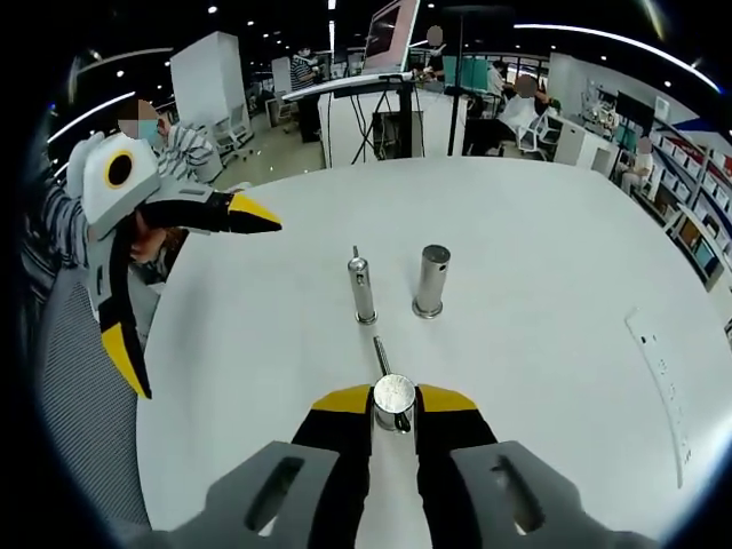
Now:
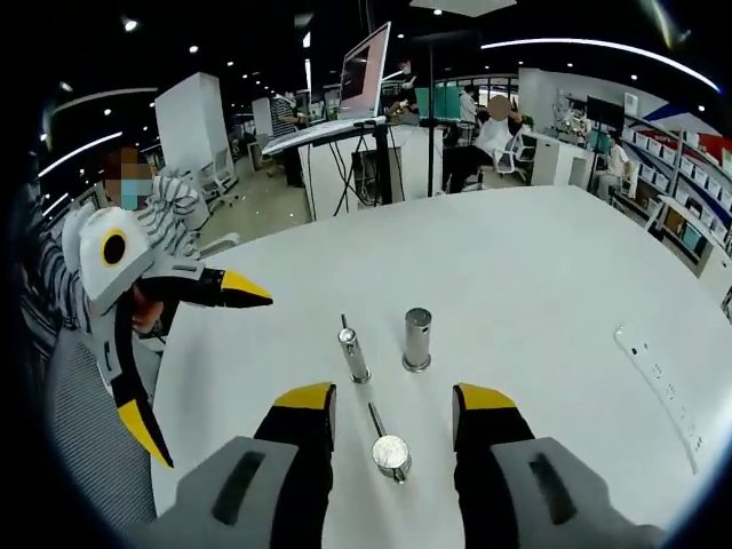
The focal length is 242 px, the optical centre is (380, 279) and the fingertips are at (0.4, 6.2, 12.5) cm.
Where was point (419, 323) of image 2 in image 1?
[437, 259]
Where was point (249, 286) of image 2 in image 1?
[258, 210]
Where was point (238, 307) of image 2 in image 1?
[245, 233]
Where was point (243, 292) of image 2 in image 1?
[250, 215]
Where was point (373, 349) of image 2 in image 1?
[382, 289]
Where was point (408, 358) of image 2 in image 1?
[419, 303]
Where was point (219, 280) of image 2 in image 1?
[227, 203]
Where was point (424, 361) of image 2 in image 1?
[436, 309]
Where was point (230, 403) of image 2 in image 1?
[228, 340]
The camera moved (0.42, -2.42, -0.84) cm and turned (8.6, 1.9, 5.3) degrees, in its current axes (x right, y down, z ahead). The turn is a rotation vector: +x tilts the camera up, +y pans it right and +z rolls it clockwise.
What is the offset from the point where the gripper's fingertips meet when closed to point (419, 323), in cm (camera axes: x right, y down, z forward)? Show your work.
Same point in image 1: (437, 259)
Lens distortion: small
With the camera's turn undone = (437, 259) rotated by (-8.6, -1.9, -5.3) degrees = (428, 291)
Disparity in y = 291 - 323 = -32 px
Pixels from centre = 291 - 279 = 12 px
Depth = (focal length * move down - pixels from centre * move ahead) / disparity = (242 * (-2.42) - 12 * (-0.84)) / (-32) = (-585.64 - (-10.08)) / (-32) = -575.56 / (-32) = 18.0 cm
Right of the camera = (x - centre x) * depth / focal length = (419 - 380) * 18.0 / 242 = 2.9 cm
Down from the camera = (y - centre y) * depth / focal length = (323 - 279) * 18.0 / 242 = 3.3 cm
Offset = (right, down, depth) - fingertips = (2.9, 3.3, 18.0) - (0.4, 6.2, 12.5) = (2.5, -2.9, 5.5) cm
Between the fingers? no
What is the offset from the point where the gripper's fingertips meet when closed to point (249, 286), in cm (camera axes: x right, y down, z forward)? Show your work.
Same point in image 1: (258, 210)
Lens distortion: too large to triangulate
Depth: about 18.1 cm
Right of the camera: about -10.9 cm
Down from the camera: about 0.6 cm
Offset = (right, down, depth) - fingertips = (-10.9, 0.6, 18.1) - (0.4, 6.2, 12.5) = (-11.3, -5.6, 5.6) cm
Between the fingers? no
